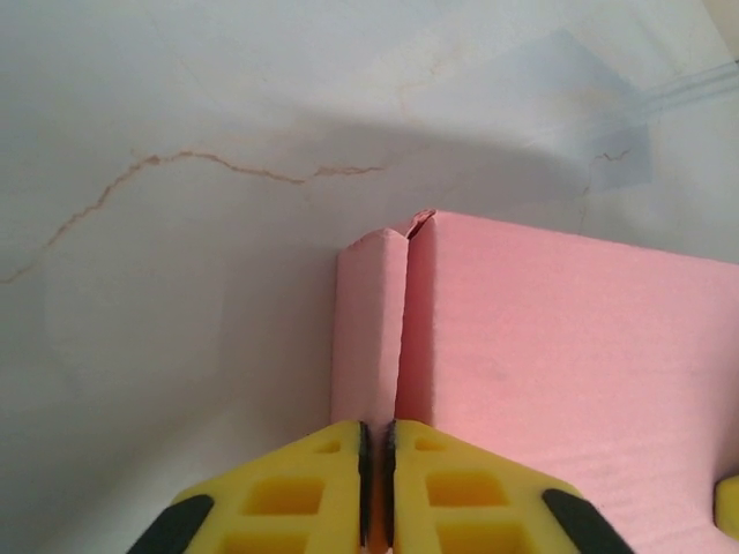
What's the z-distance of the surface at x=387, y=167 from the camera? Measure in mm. The camera is 144 millimetres from the surface at x=387, y=167.
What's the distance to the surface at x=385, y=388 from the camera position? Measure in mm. I'd say 92 millimetres.
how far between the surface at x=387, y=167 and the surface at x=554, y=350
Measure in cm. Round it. roughly 7 centimetres
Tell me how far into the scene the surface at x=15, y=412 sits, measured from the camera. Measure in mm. The camera is 79 millimetres from the surface at x=15, y=412.
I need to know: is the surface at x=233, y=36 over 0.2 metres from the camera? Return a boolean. false
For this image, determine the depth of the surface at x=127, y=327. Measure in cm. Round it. The surface at x=127, y=327 sits about 9 centimetres away.
